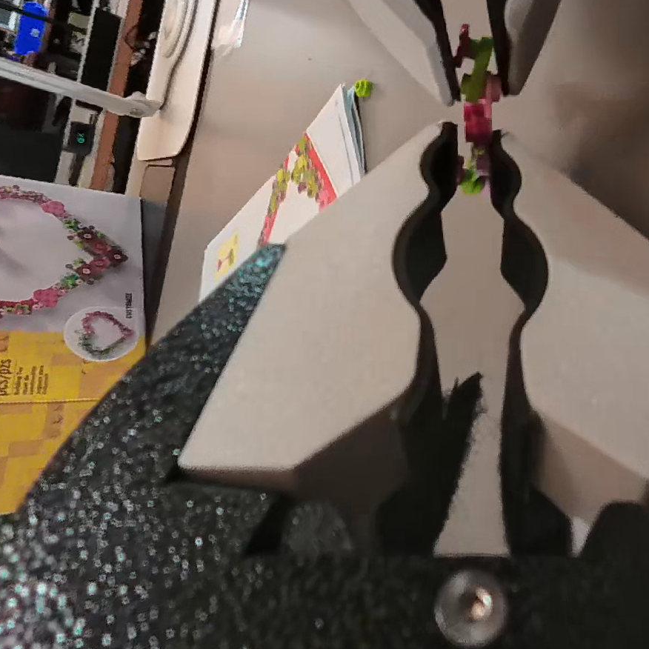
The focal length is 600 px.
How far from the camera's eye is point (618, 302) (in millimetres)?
79

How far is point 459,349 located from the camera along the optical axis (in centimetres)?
17.5

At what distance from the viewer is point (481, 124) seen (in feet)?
0.40

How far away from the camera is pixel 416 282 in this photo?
0.10 m

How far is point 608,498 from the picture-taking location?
66 millimetres

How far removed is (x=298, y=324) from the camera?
0.283ft

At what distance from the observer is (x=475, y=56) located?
119 millimetres

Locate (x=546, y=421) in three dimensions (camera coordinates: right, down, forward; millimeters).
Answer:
(26, 11, 69)

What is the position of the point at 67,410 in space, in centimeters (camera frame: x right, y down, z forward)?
(-14.4, 4.3, 42.5)

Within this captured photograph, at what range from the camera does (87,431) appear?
8.0 cm

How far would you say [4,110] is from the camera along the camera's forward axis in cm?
311.9

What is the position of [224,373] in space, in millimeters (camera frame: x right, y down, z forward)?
(-11, 5, 82)
